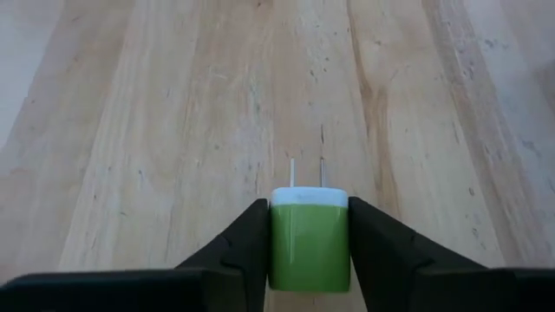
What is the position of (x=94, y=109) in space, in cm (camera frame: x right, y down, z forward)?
(-10.0, -2.7, 15.1)

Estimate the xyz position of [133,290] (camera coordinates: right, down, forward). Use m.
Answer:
(-0.019, 0.017, 0.036)

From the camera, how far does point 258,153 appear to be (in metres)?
0.137

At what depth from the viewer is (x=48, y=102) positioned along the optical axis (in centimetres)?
15.4

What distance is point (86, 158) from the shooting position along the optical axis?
139 millimetres

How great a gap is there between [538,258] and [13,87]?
0.275m

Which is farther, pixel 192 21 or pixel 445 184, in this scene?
pixel 192 21

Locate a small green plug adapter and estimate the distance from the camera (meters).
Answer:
(310,241), 0.091 meters

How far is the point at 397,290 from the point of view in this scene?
0.066 meters

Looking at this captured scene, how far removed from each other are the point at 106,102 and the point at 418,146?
0.541 ft

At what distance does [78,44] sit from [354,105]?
170 millimetres

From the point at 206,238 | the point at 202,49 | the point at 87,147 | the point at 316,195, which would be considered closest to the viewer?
the point at 316,195

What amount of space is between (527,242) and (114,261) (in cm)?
17.4

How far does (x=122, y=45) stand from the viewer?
16.9 centimetres

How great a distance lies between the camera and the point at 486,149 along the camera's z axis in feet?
0.436

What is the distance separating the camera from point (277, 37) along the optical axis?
0.166m

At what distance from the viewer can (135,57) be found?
6.49 inches

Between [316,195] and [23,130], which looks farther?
[23,130]
